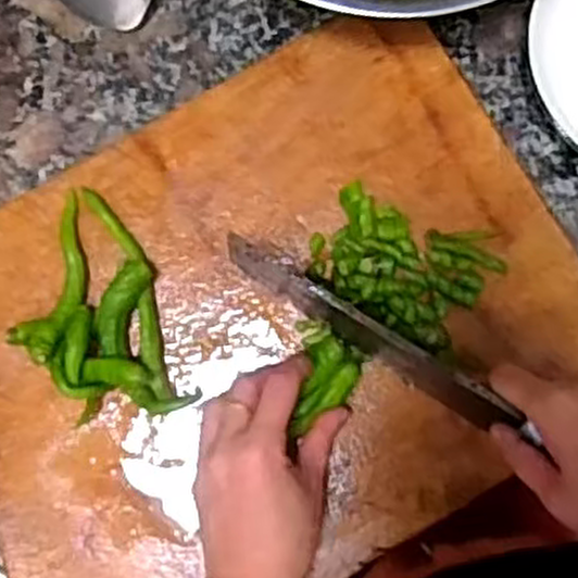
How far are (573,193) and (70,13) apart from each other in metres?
0.353

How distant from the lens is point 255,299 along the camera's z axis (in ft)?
1.720

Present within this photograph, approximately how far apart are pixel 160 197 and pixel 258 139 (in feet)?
0.234

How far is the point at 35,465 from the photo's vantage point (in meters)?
0.524

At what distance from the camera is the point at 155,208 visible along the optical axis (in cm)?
52.9

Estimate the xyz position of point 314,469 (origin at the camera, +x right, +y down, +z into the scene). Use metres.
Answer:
(0.014, 0.096, 0.475)

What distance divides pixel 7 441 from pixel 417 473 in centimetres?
24.5

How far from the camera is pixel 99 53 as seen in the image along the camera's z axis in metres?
0.554

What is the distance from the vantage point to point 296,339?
517mm

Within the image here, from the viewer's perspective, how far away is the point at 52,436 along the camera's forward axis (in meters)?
0.527

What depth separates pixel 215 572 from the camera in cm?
45.6

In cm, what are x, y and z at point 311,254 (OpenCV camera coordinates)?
(1.3, -2.2, 52.2)

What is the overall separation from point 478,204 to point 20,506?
0.329 metres

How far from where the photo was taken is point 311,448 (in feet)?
1.579

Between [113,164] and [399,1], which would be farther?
[113,164]

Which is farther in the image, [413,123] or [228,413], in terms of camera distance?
[413,123]

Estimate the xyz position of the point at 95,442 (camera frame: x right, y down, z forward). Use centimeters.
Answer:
(-11.8, 9.2, 53.2)

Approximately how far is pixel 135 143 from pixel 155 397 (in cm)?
15.7

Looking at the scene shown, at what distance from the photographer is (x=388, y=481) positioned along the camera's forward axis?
0.516 m

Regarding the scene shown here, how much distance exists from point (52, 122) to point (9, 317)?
131 millimetres
